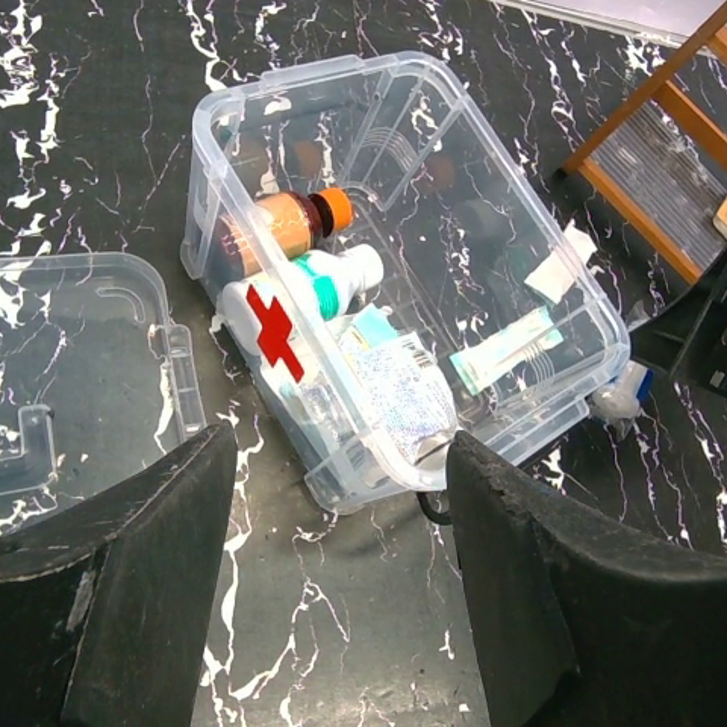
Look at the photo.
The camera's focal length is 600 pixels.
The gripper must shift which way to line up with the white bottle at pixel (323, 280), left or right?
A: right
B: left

B: left

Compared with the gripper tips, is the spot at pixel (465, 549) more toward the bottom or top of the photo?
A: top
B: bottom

B: bottom

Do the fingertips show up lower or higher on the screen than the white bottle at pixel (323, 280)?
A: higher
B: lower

B: lower

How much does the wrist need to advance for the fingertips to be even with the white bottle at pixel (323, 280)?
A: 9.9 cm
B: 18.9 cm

B: 18.9 cm

